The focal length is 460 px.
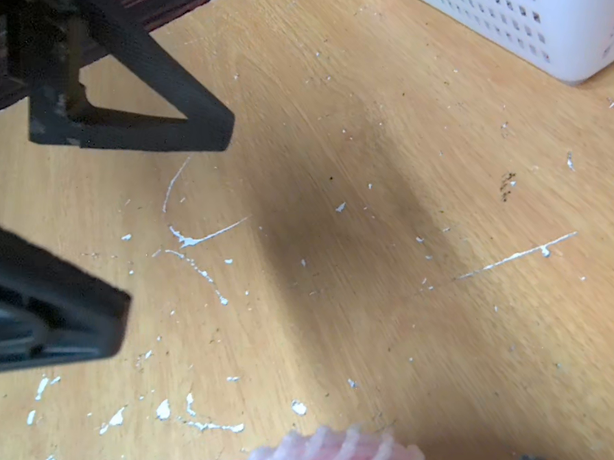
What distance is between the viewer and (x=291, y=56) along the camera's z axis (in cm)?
39.0

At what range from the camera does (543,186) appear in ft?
0.726

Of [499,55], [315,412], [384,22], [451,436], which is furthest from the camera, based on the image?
[384,22]

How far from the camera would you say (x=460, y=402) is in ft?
0.585

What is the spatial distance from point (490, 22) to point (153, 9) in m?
0.453

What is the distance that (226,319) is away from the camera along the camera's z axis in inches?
9.88

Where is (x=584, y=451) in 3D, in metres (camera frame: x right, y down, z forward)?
(0.099, 0.074, 0.152)

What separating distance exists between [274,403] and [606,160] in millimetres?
198

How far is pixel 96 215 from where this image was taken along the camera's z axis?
35.2cm

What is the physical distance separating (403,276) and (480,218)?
4.9 cm

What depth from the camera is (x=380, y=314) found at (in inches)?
8.50

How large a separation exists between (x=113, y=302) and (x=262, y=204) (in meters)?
0.196

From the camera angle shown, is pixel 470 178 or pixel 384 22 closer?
pixel 470 178

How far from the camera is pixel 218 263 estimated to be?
0.277m

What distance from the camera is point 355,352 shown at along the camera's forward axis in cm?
21.0

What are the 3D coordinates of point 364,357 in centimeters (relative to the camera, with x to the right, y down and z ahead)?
(2.8, 5.4, 20.7)

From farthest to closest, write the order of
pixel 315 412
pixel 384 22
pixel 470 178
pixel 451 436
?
pixel 384 22
pixel 470 178
pixel 315 412
pixel 451 436

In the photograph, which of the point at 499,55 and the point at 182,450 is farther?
the point at 499,55

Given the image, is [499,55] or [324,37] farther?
[324,37]

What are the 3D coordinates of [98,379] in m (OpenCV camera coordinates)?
(-0.106, 0.073, 0.260)

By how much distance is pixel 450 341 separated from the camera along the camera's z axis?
194mm

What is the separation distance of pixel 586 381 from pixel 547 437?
26 millimetres
